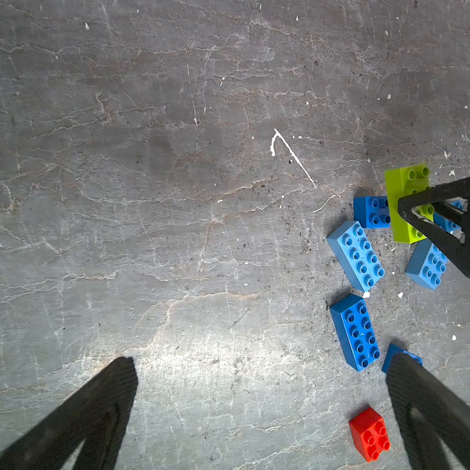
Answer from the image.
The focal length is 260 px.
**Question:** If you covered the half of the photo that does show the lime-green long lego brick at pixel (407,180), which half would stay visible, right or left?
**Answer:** left

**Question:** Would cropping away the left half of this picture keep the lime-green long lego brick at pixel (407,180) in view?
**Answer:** yes

